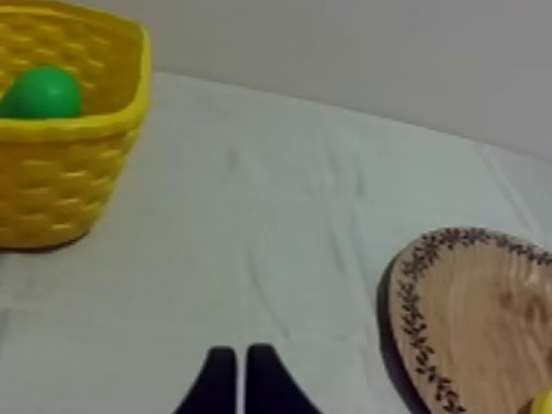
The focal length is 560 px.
Estimate the distance from the camera to the surface at x=316, y=342.
36.2 centimeters.
The surface at x=480, y=109 farther than the surface at x=158, y=125 by?
13.5 centimeters.
i need the depth for the surface at x=32, y=268
35.3 centimeters.
Which of the surface at x=158, y=321 and the surface at x=334, y=10 is the camera farther from?
The surface at x=334, y=10.
What is the distance between the camera and the surface at x=499, y=361?
37.7 centimeters.
Let me check the distance from the surface at x=334, y=10 to the surface at x=32, y=268.
43.5 centimeters.
